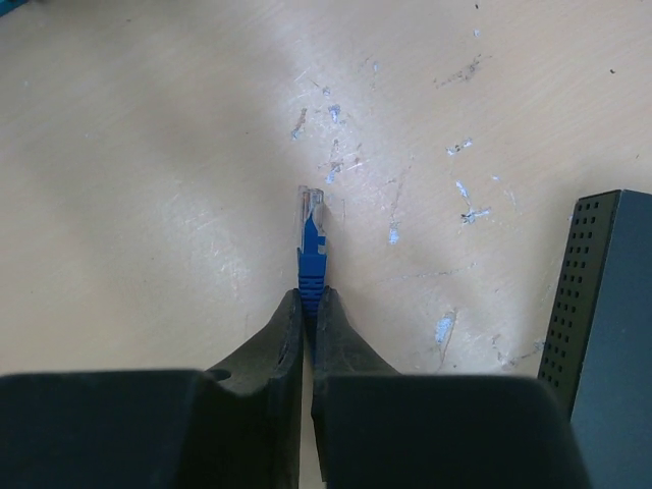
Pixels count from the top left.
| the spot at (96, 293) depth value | 161 millimeters |
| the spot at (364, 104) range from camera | 149 millimeters |
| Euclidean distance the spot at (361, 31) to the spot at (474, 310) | 111 millimeters |
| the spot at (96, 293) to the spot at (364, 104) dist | 129 millimeters |
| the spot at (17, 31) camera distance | 163 millimeters |
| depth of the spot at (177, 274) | 157 millimeters |
